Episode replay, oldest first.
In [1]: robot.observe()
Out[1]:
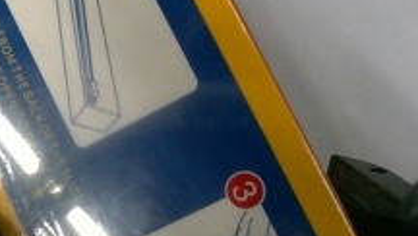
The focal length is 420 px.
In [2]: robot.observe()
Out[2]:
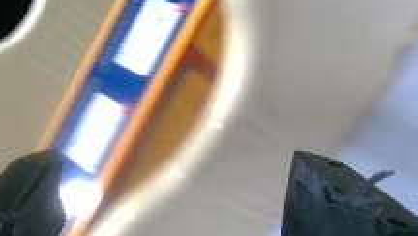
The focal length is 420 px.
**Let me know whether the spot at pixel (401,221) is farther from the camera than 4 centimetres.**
Yes.

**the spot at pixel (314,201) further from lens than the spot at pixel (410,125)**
No.

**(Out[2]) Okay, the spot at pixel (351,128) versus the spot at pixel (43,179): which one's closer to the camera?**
spot at pixel (43,179)

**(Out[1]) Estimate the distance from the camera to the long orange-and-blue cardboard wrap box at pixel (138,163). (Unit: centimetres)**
7.2

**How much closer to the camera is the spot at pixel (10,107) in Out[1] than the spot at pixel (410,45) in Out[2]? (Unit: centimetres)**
20.9

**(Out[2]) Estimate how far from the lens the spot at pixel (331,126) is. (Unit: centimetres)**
25.1

